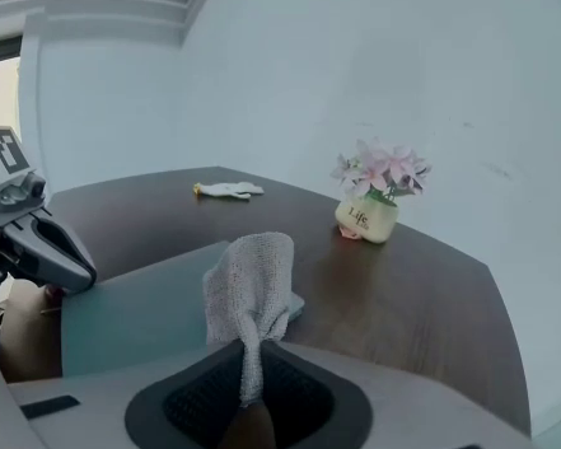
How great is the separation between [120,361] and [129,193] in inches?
21.61

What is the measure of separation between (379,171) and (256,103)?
2.355 feet

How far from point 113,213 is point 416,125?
813 millimetres

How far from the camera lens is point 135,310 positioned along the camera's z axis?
0.141 metres

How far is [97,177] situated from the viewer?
0.873 metres

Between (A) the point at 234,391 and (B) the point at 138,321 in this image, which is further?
(B) the point at 138,321

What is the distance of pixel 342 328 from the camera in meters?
0.184

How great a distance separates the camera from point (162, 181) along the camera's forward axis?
635mm

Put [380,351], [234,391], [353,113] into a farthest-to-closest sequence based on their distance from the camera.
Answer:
[353,113]
[380,351]
[234,391]

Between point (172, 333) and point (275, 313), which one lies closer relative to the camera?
point (275, 313)

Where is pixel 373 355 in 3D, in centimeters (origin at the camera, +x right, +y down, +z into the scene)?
(9.4, 12.4, 15.7)

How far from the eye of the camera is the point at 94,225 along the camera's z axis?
28.9 centimetres

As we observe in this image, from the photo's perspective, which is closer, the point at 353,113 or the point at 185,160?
the point at 353,113

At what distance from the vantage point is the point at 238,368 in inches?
3.31

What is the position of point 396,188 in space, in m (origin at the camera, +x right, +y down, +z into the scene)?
(0.187, -0.059, 0.296)

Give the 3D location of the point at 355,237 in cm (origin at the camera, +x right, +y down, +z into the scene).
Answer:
(15.4, 2.4, 38.8)

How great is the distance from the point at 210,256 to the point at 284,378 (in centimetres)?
19.8

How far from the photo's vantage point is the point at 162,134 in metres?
1.128

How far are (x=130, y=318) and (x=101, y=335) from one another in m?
0.031

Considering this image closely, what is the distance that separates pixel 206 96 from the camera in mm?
1001

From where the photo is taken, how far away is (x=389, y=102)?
0.496 m

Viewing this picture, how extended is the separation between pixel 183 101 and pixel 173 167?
19.47 inches

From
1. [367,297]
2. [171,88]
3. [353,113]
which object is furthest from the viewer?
[171,88]
